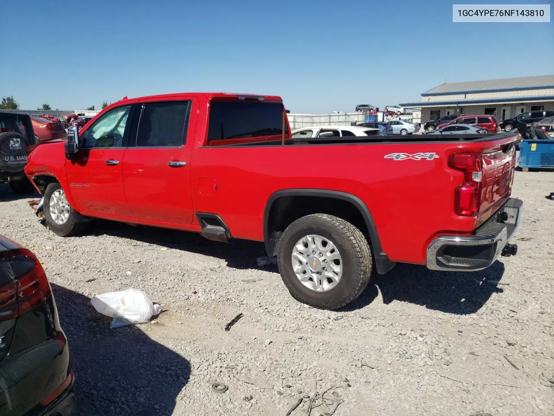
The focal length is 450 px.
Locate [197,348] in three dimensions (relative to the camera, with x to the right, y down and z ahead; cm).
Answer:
(-63, 111, 354)

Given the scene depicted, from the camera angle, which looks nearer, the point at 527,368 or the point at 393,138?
the point at 527,368

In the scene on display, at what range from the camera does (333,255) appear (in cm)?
393

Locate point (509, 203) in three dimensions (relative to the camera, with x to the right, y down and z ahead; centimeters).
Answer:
(227, -4, 434)

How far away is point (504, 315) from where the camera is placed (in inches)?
156

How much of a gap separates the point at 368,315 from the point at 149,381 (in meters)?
1.98

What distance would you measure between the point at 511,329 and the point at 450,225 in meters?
1.16

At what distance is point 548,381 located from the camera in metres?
3.02

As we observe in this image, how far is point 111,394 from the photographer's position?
295 cm

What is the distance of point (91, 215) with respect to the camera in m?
6.00

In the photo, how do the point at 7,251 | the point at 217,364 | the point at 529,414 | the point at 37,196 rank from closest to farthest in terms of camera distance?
1. the point at 7,251
2. the point at 529,414
3. the point at 217,364
4. the point at 37,196

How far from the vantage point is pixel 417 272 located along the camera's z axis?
5.02 meters

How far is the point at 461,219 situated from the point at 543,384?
1213 millimetres

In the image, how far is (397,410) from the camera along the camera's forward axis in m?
2.77

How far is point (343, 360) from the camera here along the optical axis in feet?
11.0

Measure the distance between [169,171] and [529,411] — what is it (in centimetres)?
381

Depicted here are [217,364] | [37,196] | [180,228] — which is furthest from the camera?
[37,196]

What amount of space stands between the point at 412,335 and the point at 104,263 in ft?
12.1

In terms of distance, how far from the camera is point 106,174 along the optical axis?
5.51m

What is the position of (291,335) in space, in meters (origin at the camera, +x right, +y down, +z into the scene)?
(0.13, 1.07, 3.74)

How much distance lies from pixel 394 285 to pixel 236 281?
1697 mm

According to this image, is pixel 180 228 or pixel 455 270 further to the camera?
pixel 180 228

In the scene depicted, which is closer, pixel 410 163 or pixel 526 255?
pixel 410 163
